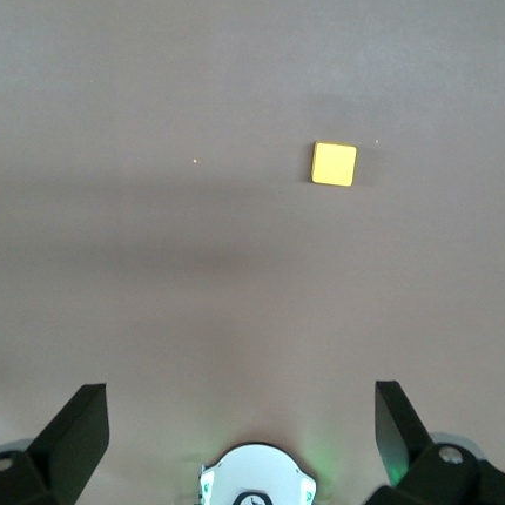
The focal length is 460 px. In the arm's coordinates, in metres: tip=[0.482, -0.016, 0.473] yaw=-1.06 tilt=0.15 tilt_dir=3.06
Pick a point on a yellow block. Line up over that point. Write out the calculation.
Yellow block: pixel (332, 169)
Going straight down, the gripper lands at: (288, 186)
Error right in the image ≈ 0.057 m
Error up in the image ≈ 0.029 m
Image right, in the arm's axes = (cos(yaw), sin(yaw)) = (cos(-1.06), sin(-1.06)) = (0.489, -0.872)
Image up, in the arm's axes = (-sin(yaw), cos(yaw)) = (0.872, 0.489)
Move = error right · image right + error up · image up = 0.057 · (0.489, -0.872) + 0.029 · (0.872, 0.489) = (0.053, -0.036) m
Target = tip + move = (0.482, -0.016) + (0.053, -0.036) = (0.535, -0.052) m
Distance to move = √(0.053² + (-0.036)²) = 0.064 m
Already lined up (within 0.02 m)? 0.064 ≥ 0.02, so no
